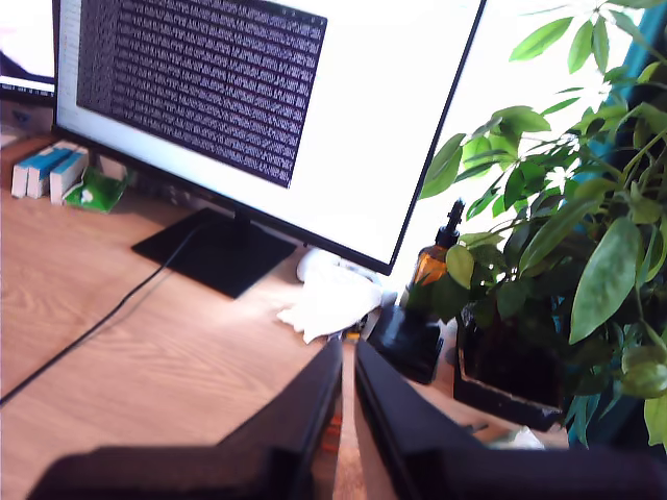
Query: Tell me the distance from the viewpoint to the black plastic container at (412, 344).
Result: About 61.8 cm
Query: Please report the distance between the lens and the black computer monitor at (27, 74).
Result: About 73.6 cm
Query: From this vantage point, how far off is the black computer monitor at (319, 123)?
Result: About 54.8 cm
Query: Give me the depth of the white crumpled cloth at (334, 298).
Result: About 63.6 cm
